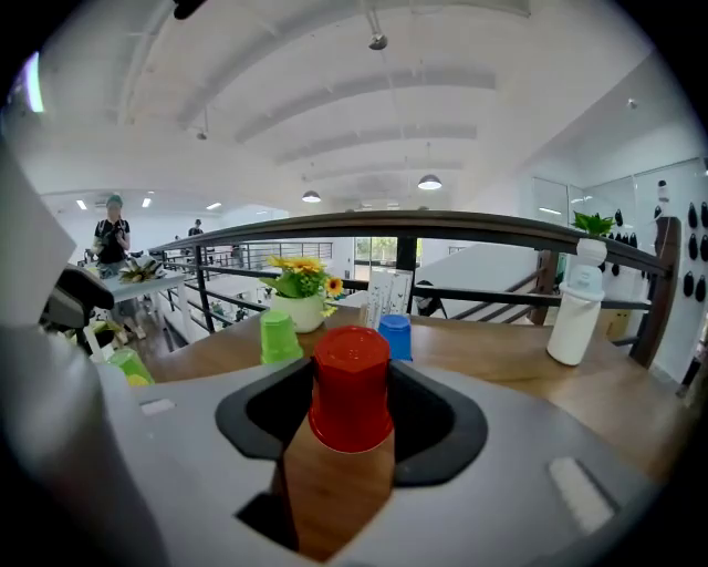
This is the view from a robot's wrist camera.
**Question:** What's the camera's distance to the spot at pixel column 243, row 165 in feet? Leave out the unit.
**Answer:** 11.1

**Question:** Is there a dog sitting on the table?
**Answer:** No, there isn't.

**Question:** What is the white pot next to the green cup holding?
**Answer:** Yellow and orange flowers.

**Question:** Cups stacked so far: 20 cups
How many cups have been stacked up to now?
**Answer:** So far, 20 cups have been stacked.

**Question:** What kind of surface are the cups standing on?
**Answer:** A brown wooden tabletop.

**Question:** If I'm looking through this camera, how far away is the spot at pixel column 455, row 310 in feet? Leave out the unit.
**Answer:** 5.6

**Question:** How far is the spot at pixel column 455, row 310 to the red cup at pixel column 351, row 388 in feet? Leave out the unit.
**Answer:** 6.6

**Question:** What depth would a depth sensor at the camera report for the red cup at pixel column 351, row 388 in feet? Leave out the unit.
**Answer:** 0.3

